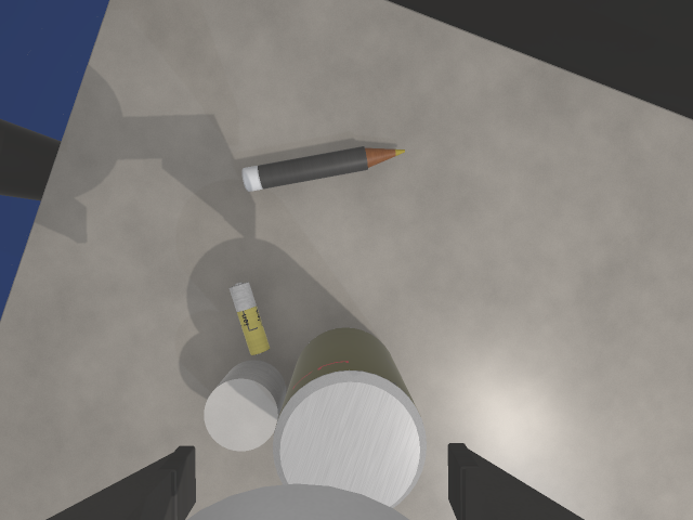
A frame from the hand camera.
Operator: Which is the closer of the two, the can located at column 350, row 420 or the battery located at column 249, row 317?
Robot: The can.
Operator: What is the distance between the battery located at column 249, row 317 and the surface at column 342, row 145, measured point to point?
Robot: About 139 mm.
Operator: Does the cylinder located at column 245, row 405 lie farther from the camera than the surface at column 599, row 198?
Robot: No.
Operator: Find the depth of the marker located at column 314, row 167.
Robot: About 282 mm.
